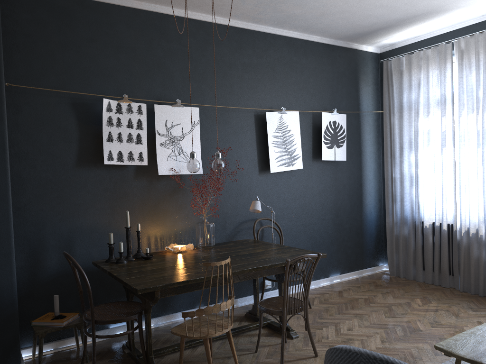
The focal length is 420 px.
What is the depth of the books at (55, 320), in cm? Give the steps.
Endpoints: (31, 323), (78, 314)
True span ≈ 37.3 cm
Apparent span = √((78 − 31)² + (323 − 314)²) = 48 px
Depth = focal length × true span / apparent span = 420 × 37.3 / 48 = 326.4 cm
